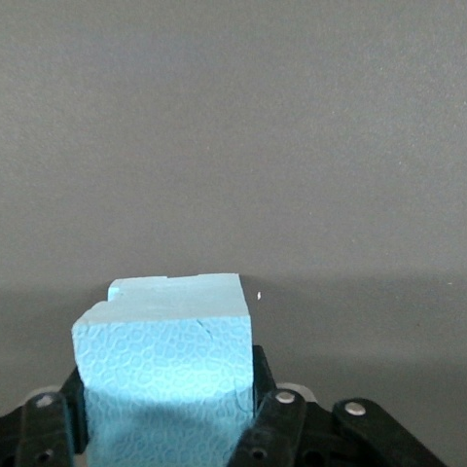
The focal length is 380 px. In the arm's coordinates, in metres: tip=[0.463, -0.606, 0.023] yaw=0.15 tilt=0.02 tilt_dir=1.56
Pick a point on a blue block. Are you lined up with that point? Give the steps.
Blue block: at (163, 375)
Where the gripper would land: (176, 380)
Gap right in the picture ≈ -0.001 m
Gap up in the picture ≈ 0.018 m
Picture right, in the arm's axes = (cos(yaw), sin(yaw)) = (cos(0.15), sin(0.15)) = (0.989, 0.149)
Picture up, in the arm's axes = (-sin(yaw), cos(yaw)) = (-0.149, 0.989)
Move = gap right * picture right + gap up * picture up = -0.001 * (0.989, 0.149) + 0.018 * (-0.149, 0.989) = (-0.004, 0.018) m
Target = tip + move = (0.463, -0.606) + (-0.004, 0.018) = (0.459, -0.588) m
Length of the move = sqrt((-0.004)^2 + 0.018^2) = 0.018 m
Lined up (within 0.02 m)? 0.018 < 0.02, so yes
